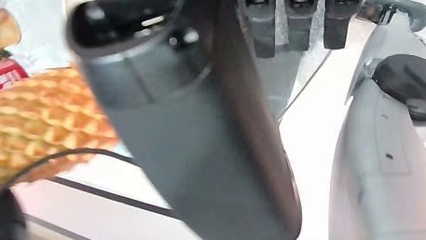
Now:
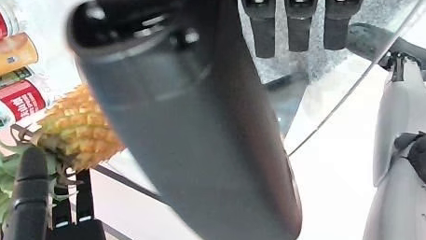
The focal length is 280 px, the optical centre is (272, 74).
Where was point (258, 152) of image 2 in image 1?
on the gripper
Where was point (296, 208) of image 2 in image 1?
on the gripper
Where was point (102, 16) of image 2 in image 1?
on the gripper
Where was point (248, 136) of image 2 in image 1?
on the gripper
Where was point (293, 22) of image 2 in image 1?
on the gripper
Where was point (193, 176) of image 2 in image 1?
on the gripper
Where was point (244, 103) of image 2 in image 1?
on the gripper
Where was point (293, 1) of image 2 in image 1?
on the gripper
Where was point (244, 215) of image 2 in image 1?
on the gripper
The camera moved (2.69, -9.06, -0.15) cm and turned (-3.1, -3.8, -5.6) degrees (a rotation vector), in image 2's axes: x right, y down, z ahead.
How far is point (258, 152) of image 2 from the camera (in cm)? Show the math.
Same point in image 1: it moves with the camera, so can't triangulate
Depth by eye: about 6.9 cm
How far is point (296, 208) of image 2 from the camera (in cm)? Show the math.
Same point in image 1: it moves with the camera, so can't triangulate
Depth by eye: about 9.2 cm
